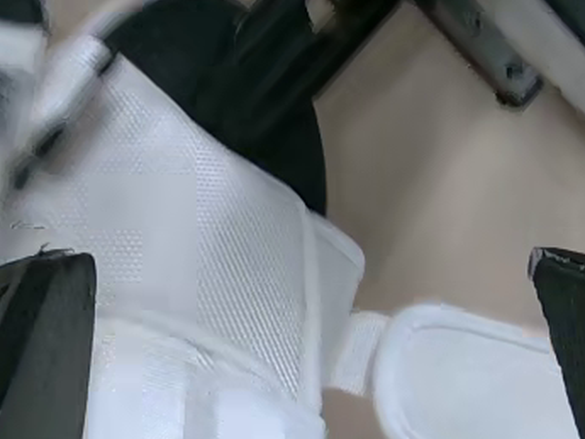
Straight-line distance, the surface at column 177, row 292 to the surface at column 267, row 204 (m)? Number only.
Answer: 0.037
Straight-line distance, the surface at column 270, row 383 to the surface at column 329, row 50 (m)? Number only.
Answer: 0.090
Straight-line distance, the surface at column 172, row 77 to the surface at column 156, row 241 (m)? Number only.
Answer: 0.048
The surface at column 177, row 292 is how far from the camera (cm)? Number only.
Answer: 15.5
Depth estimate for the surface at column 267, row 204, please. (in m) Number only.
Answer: 0.177
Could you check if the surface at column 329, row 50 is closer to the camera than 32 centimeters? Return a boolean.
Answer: true
